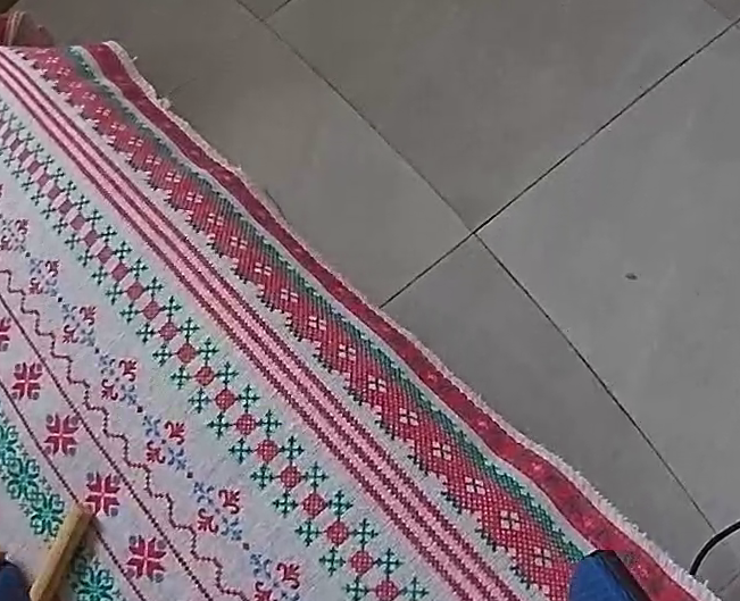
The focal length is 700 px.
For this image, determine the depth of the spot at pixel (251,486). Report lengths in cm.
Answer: 20.6 centimetres
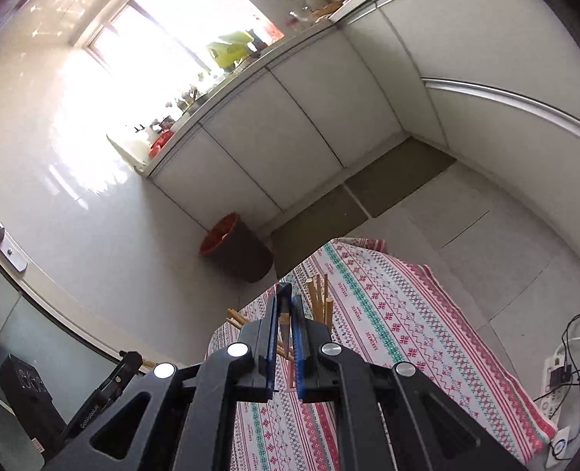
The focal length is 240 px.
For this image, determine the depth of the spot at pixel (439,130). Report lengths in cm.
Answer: 73.9 centimetres
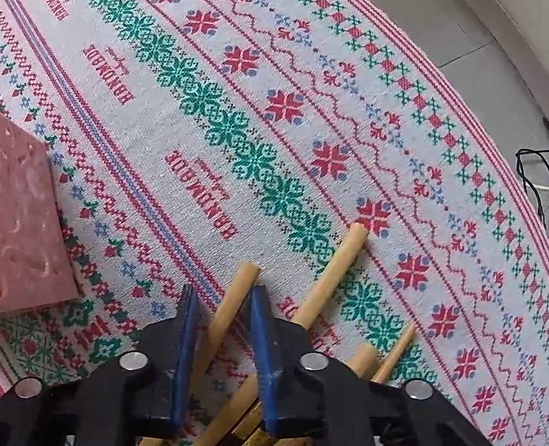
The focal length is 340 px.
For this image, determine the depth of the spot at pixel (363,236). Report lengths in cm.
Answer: 12.9 centimetres
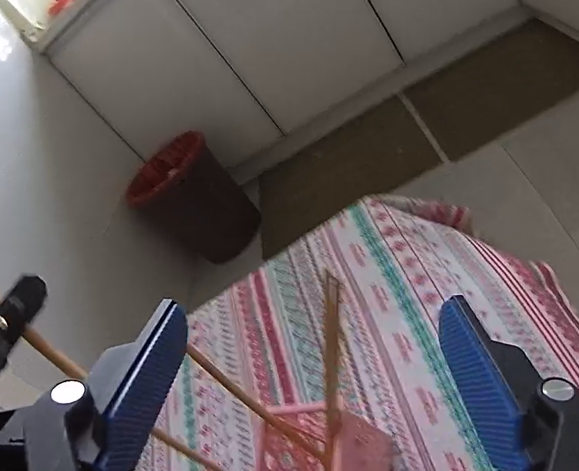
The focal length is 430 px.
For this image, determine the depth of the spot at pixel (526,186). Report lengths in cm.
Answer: 71.7 centimetres
